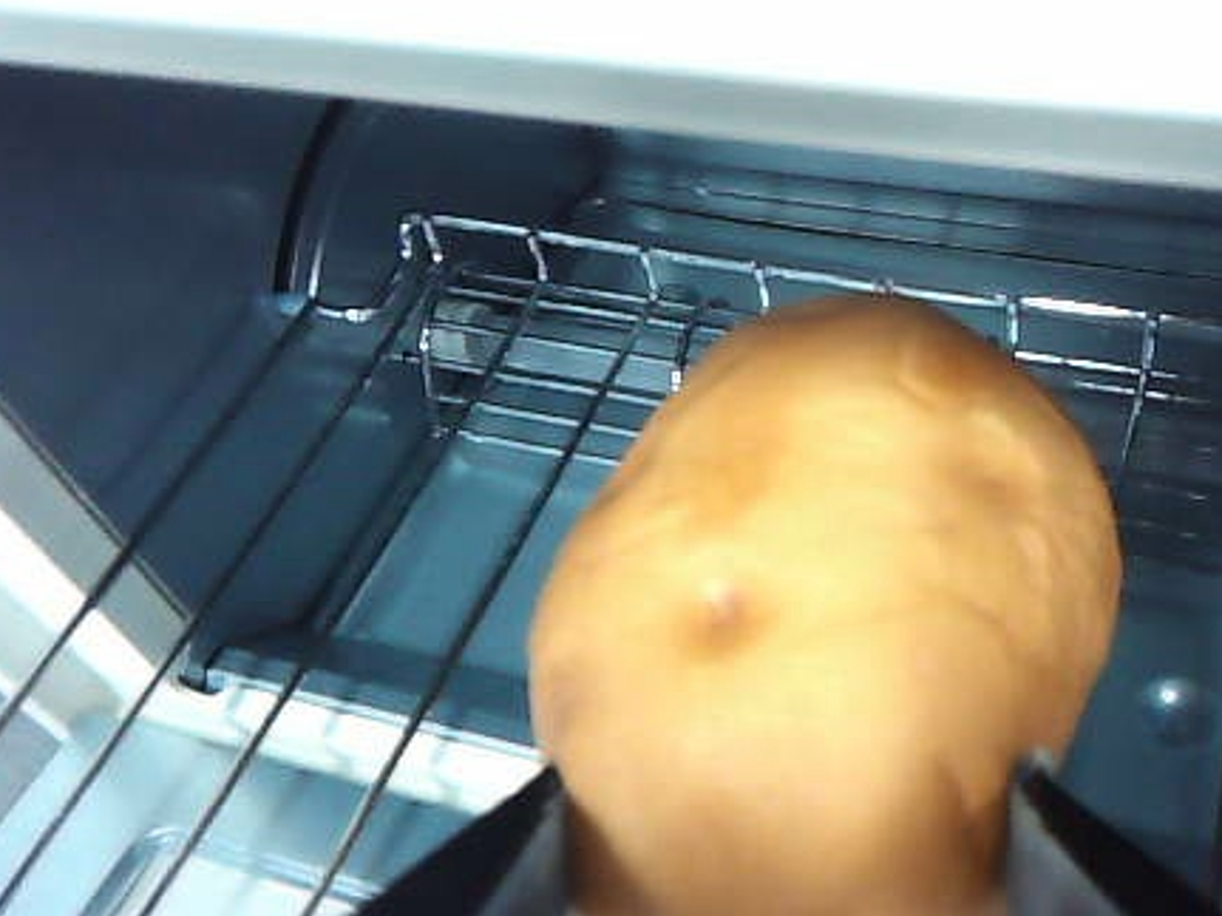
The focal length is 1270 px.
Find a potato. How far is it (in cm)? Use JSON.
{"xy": [832, 596], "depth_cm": 11.7}
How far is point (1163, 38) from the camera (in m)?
0.07
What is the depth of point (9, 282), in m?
0.19
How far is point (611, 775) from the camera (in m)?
0.12
